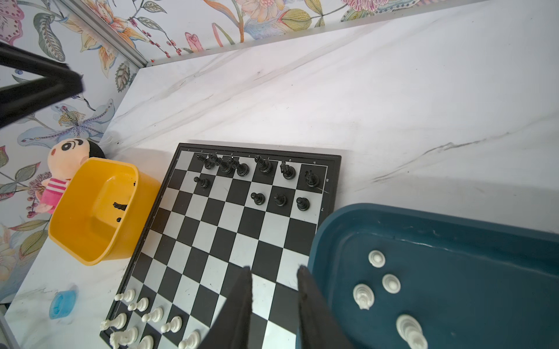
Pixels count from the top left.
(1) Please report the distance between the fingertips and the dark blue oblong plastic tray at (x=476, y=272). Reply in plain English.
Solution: Around 21.2 cm, I'd say.
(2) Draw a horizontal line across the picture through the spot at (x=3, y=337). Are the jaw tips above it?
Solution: Yes.
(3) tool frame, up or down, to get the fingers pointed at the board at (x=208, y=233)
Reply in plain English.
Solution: Go down.
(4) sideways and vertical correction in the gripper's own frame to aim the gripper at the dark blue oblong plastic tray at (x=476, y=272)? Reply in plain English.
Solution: You'd move 19.0 cm right and 7.6 cm down.
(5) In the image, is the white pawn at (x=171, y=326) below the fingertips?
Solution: Yes.
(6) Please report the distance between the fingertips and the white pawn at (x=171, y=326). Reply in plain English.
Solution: Around 25.0 cm, I'd say.
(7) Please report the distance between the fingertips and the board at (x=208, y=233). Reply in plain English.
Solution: Around 22.4 cm, I'd say.
